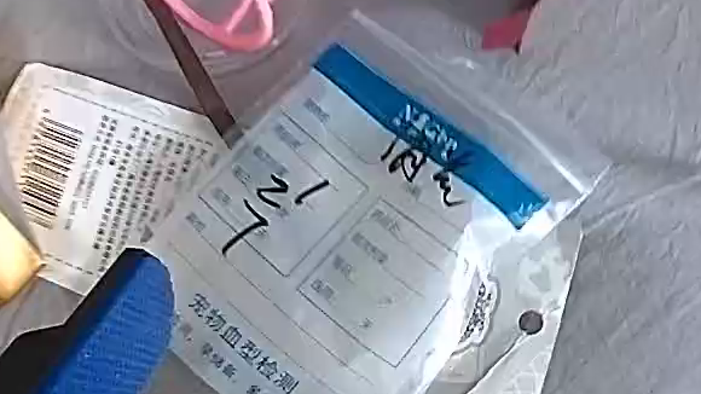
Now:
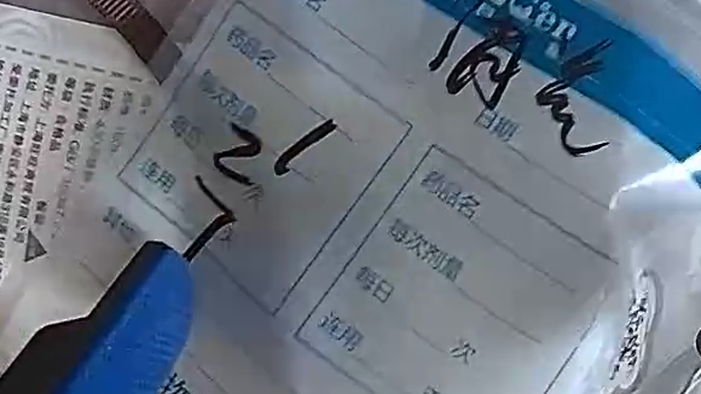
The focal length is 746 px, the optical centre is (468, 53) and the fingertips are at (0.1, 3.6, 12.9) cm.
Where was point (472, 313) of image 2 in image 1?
[392, 282]
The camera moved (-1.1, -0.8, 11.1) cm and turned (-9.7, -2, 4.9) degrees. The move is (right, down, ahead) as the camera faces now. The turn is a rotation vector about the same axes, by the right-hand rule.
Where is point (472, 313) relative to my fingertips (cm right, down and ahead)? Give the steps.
Same point in image 1: (392, 282)
Lens distortion: small
Corrected for the turn = (392, 282) rotated by (9.7, 2, -4.9) degrees = (434, 153)
Shift in y = 153 - 313 = -160 px
Pixels from centre = 153 - 53 = 100 px
Depth = (focal length * move down - pixels from centre * move ahead) / shift = (746 * (-0.8) - 100 * 11.1) / (-160) = (-596.8 - 1110) / (-160) = -1706.8 / (-160) = 10.7 cm
Right of the camera: about 0.1 cm
Down from the camera: about 3.9 cm
Offset = (right, down, depth) - fingertips = (0.1, 3.9, 10.7) - (0.1, 3.6, 12.9) = (0.0, 0.3, -2.2) cm
Would closing now pinch that exact spot? yes
